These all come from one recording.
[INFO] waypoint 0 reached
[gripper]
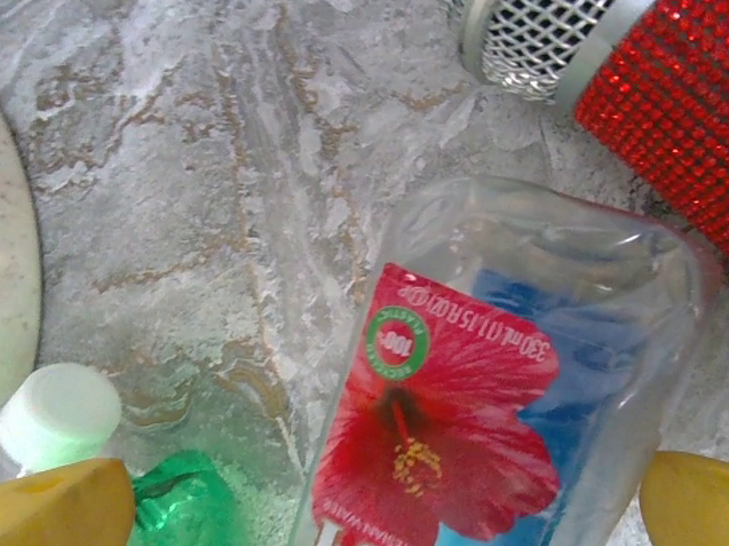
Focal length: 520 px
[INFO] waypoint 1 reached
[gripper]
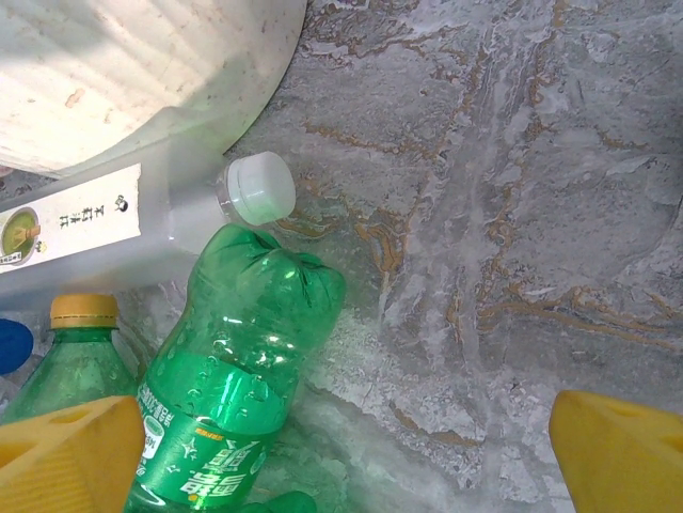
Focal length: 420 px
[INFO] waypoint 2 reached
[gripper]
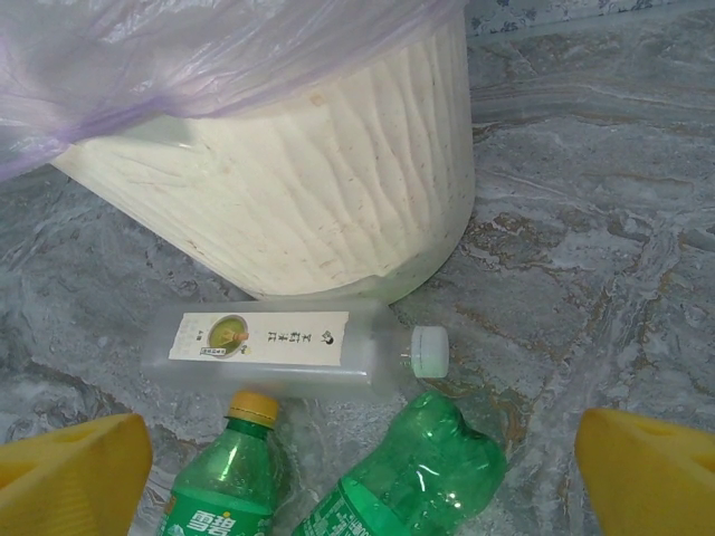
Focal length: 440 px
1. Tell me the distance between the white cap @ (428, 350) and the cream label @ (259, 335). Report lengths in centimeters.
10.4
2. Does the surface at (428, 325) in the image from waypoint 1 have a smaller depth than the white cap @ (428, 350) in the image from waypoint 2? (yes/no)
Yes
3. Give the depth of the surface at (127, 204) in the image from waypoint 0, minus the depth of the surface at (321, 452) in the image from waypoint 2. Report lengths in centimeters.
-9.3
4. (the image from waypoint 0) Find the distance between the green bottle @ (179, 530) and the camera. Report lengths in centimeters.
13.5
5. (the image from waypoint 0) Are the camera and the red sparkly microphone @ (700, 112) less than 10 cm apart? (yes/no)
Yes
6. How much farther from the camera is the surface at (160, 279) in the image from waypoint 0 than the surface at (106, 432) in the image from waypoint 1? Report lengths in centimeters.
10.2
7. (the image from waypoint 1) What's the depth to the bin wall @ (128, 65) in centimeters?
16.3
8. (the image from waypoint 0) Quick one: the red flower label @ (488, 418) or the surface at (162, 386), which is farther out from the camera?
surface at (162, 386)
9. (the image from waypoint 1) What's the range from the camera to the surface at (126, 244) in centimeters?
18.0
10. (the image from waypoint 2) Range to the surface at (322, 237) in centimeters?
22.4
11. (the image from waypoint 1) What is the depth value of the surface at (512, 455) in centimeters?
15.8
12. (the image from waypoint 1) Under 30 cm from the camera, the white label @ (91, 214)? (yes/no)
Yes
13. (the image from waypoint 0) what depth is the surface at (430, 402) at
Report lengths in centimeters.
8.6
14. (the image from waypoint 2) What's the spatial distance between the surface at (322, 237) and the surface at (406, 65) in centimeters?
9.0
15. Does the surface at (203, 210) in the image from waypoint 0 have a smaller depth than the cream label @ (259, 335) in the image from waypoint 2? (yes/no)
Yes
